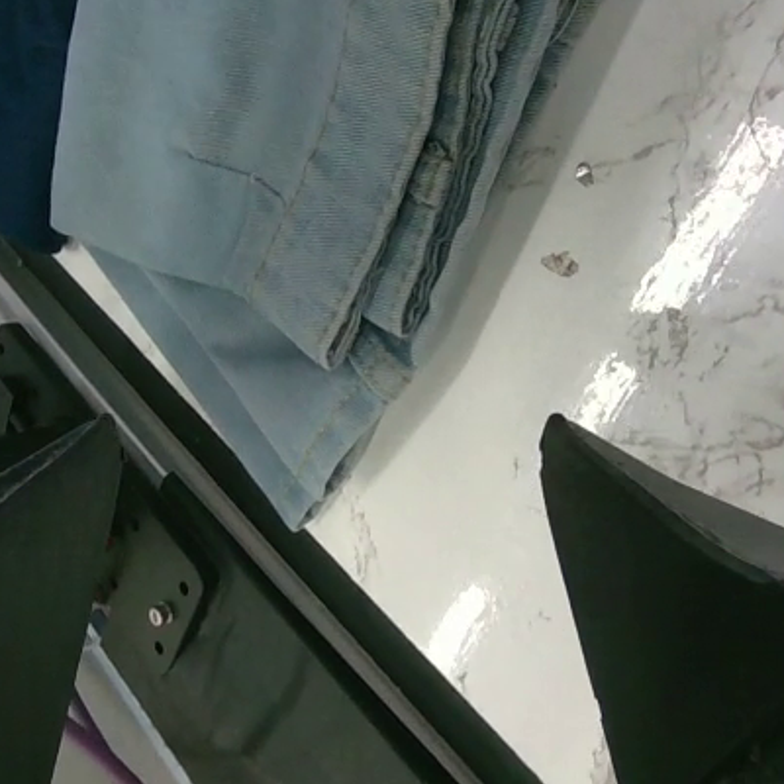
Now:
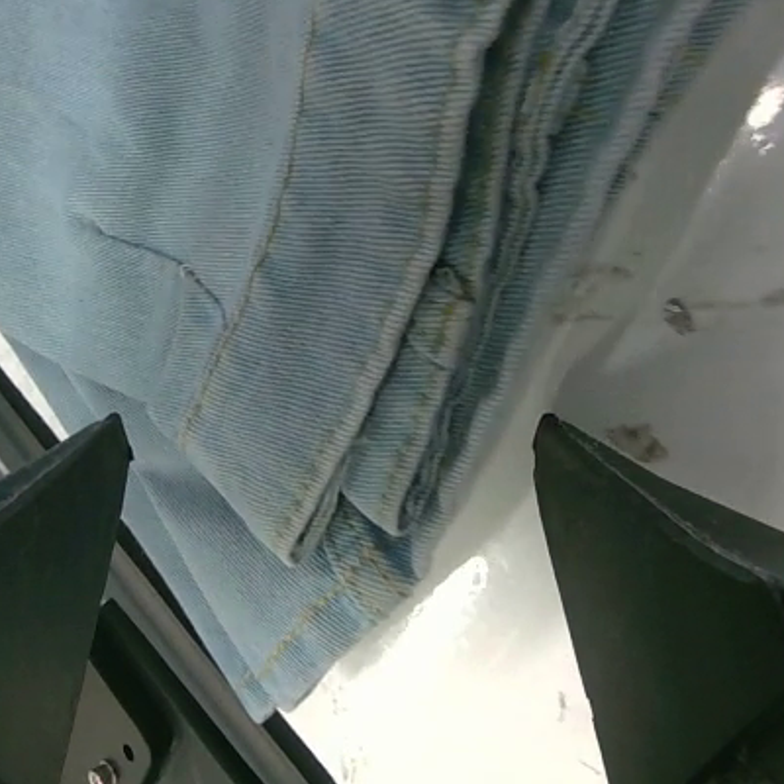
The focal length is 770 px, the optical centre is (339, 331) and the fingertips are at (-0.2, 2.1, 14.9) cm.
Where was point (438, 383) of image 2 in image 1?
[429, 219]
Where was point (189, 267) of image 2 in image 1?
[257, 175]
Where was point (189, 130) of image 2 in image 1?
[260, 78]
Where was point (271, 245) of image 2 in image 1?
[320, 142]
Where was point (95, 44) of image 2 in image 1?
[193, 23]
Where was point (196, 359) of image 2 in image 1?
[261, 237]
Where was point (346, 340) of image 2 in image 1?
[370, 194]
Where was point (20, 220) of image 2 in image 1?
[124, 158]
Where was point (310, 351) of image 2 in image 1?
[346, 206]
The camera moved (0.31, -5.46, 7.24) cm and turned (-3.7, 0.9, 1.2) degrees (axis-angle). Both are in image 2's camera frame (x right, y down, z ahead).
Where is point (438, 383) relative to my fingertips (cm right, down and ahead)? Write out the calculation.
Match in image 1: (429, 219)
Lens distortion: small
With the camera's turn undone = (429, 219) rotated by (3.7, -0.9, -1.2) degrees = (415, 166)
Parallax in y = 166 - 383 = -217 px
Pixels from centre = 166 - 331 = -165 px
Depth = (focal length × move down - pixels from centre × move ahead) / parallax = (770 × (-5.46) - (-165) × 7.24) / (-217) = (-4204.2 - (-1194.6)) / (-217) = -3009.6 / (-217) = 13.9 cm
Right of the camera = (x - centre x) × depth / focal length = (438 - 339) × 13.9 / 770 = 1.8 cm
Down from the camera = (y - centre y) × depth / focal length = (383 - 331) × 13.9 / 770 = 0.9 cm
From the fingertips = (right, down, depth) - fingertips = (1.8, 0.9, 13.9) - (-0.2, 2.1, 14.9) = (2.0, -1.2, -1.0) cm
If I closed now, would that point be between the fingertips? maybe
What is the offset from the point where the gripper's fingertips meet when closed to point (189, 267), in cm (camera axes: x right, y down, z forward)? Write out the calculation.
Match in image 1: (257, 175)
Lens distortion: small
With the camera's turn undone = (257, 175) rotated by (3.7, -0.9, -1.2) degrees = (240, 124)
Parallax in y = 124 - 267 = -143 px
Pixels from centre = 124 - 331 = -207 px
Depth = (focal length × move down - pixels from centre × move ahead) / parallax = (770 × (-5.46) - (-207) × 7.24) / (-143) = (-4204.2 - (-1498.68)) / (-143) = -2705.52 / (-143) = 18.9 cm
Right of the camera = (x - centre x) × depth / focal length = (189 - 339) × 18.9 / 770 = -3.7 cm
Down from the camera = (y - centre y) × depth / focal length = (267 - 331) × 18.9 / 770 = -1.6 cm
From the fingertips = (right, down, depth) - fingertips = (-3.7, -1.6, 18.9) - (-0.2, 2.1, 14.9) = (-3.5, -3.7, 4.0) cm
If I closed now, would that point be between the fingertips? no
